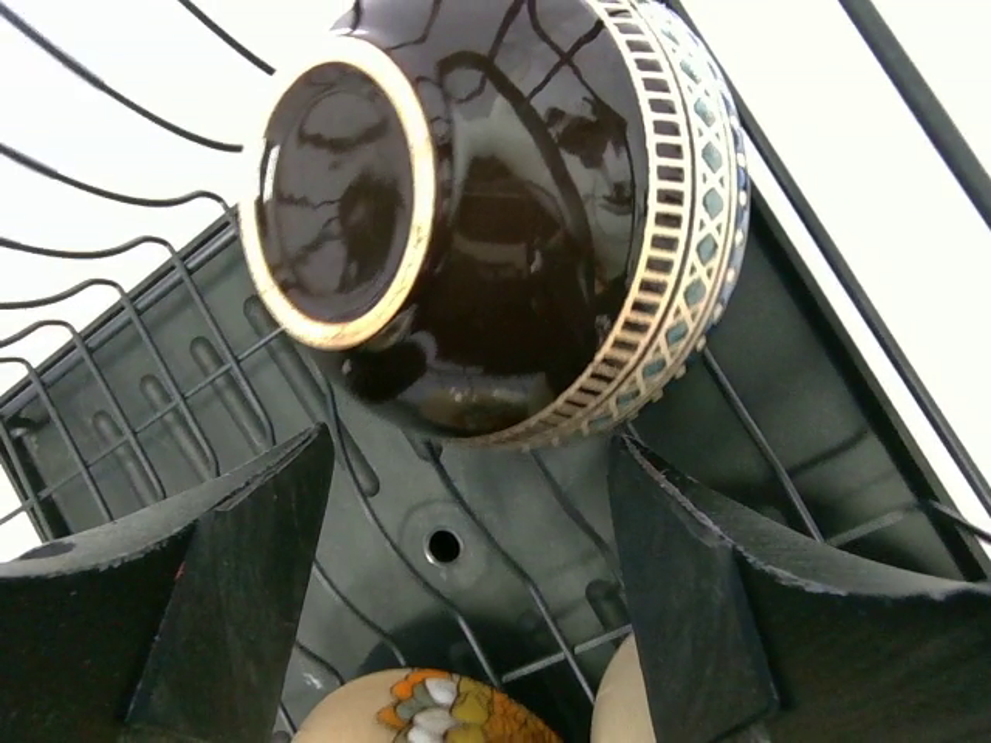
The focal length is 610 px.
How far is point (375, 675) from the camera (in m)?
0.194
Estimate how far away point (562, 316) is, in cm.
10.2
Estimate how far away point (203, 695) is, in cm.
8.4
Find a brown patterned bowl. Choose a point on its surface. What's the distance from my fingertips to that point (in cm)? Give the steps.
Where the fingertips would meet: pixel (469, 447), depth ≈ 14.9 cm
Brown patterned bowl: pixel (493, 209), depth ≈ 9.6 cm
Forward = object depth − fingertip depth = 9.6 − 14.9 = -5.3 cm
Right of the fingertips ≈ 0.6 cm
Down from the fingertips ≈ -4.4 cm
Total distance = √(forward² + right² + down²) = √((-5.3)² + 0.6² + (-4.4)²) = 6.9 cm
